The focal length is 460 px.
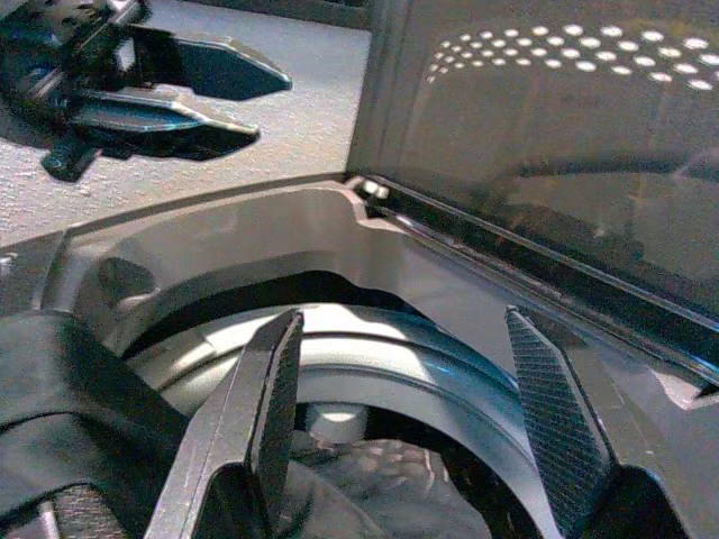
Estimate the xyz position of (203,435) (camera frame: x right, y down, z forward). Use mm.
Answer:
(-25, 27, 71)

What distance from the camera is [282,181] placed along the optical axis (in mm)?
444

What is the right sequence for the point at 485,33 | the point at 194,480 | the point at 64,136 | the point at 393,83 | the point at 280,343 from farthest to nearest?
the point at 393,83
the point at 485,33
the point at 64,136
the point at 280,343
the point at 194,480

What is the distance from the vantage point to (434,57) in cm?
37.9

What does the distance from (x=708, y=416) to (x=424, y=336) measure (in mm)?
237

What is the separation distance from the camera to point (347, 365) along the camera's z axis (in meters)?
0.442

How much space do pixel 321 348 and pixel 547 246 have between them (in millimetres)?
227

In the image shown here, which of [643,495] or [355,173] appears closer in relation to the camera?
[643,495]

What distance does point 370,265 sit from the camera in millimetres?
419

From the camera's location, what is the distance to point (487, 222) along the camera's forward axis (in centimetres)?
36.3

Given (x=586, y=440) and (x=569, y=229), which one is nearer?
(x=586, y=440)

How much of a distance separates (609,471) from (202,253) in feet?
1.203

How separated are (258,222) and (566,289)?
265mm

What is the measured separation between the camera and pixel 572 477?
3.03 inches

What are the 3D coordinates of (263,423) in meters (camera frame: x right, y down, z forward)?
(-0.016, 0.026, 0.074)

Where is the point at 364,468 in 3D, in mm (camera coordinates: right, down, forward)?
(4, 172, 378)

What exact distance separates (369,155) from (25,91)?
31.7cm

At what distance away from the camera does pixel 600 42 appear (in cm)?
28.5

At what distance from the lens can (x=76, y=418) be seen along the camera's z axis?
155mm

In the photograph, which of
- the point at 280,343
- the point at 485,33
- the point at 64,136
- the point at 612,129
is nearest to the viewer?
the point at 280,343

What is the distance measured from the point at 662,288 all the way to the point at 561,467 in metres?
0.252

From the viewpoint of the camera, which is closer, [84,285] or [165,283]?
[84,285]

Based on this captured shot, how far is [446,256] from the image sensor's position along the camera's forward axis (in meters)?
0.361
